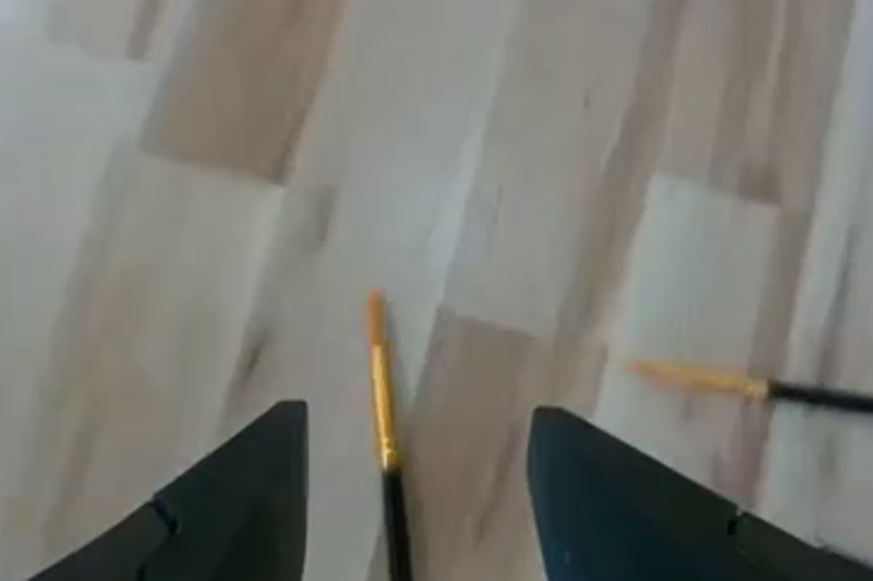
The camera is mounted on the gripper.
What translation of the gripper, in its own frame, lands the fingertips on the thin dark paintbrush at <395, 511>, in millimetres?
Left by 0 mm, down by 53 mm and forward by 65 mm.
